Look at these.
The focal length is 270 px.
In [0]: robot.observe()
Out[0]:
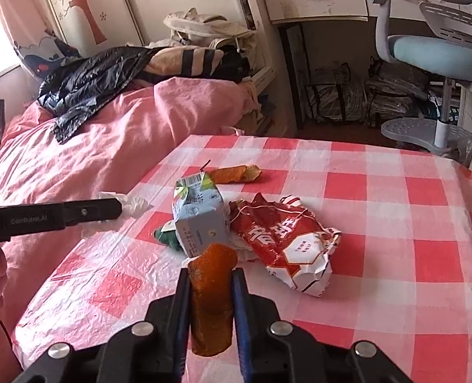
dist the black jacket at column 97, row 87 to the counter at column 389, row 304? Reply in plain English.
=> The distance of the black jacket at column 97, row 87 from the counter at column 389, row 304 is about 906 millimeters.
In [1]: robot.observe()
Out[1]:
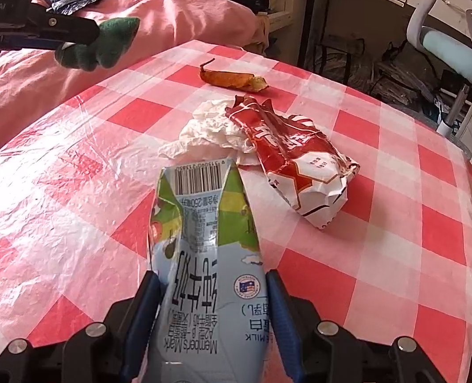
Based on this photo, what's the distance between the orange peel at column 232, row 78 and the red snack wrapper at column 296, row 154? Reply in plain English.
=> The orange peel at column 232, row 78 and the red snack wrapper at column 296, row 154 sit about 163 millimeters from each other.
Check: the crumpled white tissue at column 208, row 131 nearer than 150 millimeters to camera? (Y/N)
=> N
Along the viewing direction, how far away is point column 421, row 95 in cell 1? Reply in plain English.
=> From where the picture was taken, point column 421, row 95 in cell 1 is about 1082 millimeters away.
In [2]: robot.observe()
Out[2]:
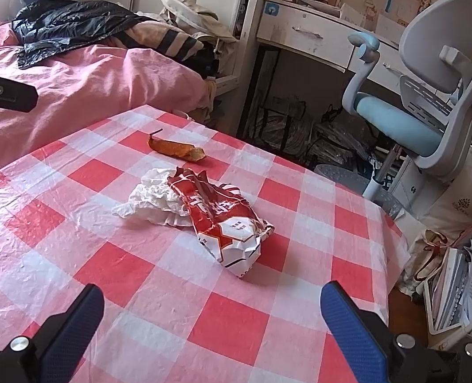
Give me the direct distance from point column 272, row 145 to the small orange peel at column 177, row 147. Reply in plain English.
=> Going straight from point column 272, row 145 to the small orange peel at column 177, row 147 covers 1127 millimeters.
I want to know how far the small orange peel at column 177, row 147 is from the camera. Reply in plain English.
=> From the viewpoint of this photo, the small orange peel at column 177, row 147 is 383 millimeters away.
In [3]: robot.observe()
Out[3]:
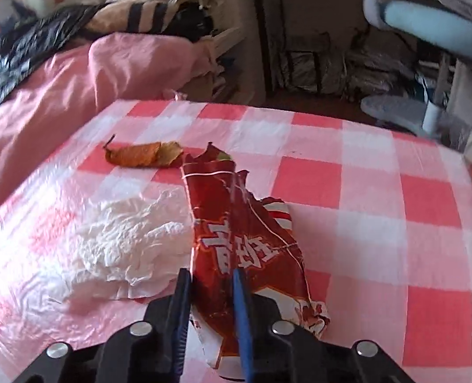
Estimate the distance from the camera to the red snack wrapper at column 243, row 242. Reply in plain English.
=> The red snack wrapper at column 243, row 242 has a depth from the camera of 133 millimeters.
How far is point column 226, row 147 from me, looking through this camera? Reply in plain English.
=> The estimated depth of point column 226, row 147 from the camera is 266 millimeters.
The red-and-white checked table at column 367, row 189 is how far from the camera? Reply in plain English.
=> Looking through the camera, the red-and-white checked table at column 367, row 189 is about 208 millimeters away.
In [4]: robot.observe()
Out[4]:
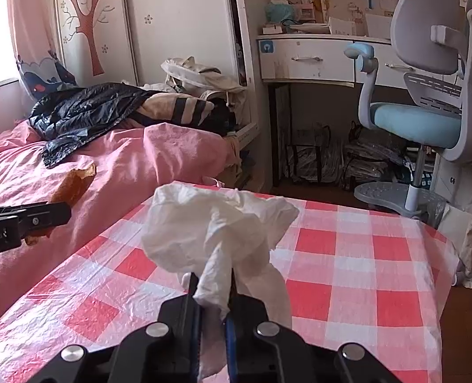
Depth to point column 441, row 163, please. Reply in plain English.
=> From the viewpoint of this photo, point column 441, row 163 is 919 millimeters away.
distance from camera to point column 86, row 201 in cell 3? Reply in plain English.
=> Point column 86, row 201 in cell 3 appears at a camera distance of 237 millimeters.
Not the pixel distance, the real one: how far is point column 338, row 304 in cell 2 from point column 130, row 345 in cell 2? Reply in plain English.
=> The straight-line distance between point column 338, row 304 in cell 2 and point column 130, row 345 in cell 2 is 153 millimeters.
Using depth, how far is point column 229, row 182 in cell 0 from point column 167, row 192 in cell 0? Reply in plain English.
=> Point column 229, row 182 in cell 0 and point column 167, row 192 in cell 0 are 99 millimeters apart.
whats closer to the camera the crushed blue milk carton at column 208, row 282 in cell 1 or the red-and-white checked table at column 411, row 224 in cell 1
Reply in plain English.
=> Between the crushed blue milk carton at column 208, row 282 in cell 1 and the red-and-white checked table at column 411, row 224 in cell 1, the lens is nearest to the crushed blue milk carton.
